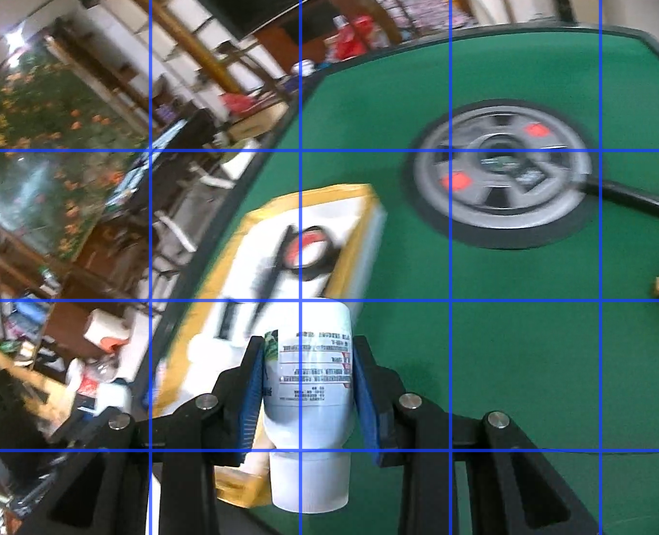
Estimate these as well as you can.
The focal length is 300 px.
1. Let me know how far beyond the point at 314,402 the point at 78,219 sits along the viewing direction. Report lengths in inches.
80.3
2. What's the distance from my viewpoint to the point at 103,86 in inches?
81.1
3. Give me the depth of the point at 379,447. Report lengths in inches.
2.7
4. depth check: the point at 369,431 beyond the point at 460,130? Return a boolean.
False
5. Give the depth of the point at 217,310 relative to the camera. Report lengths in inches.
13.4
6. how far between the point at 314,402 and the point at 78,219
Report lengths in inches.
127.0
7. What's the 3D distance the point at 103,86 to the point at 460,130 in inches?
140.9
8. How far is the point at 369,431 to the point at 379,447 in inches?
0.5
